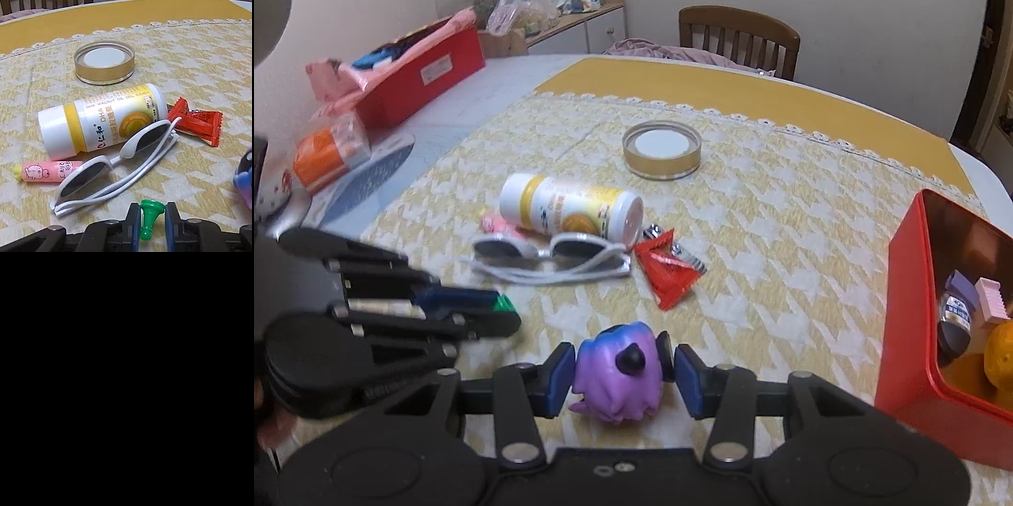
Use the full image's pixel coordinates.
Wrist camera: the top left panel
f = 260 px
max dimension of the white-and-yellow bottle seen at (103, 122): 105 millimetres
the white-and-yellow bottle seen at (103, 122) width (real): 41 millimetres
Euclidean distance the pink tube seen at (48, 172) to the white-and-yellow bottle seen at (103, 122): 59 millimetres
lens-to-red candy packet seen at (199, 125) distance: 232 millimetres
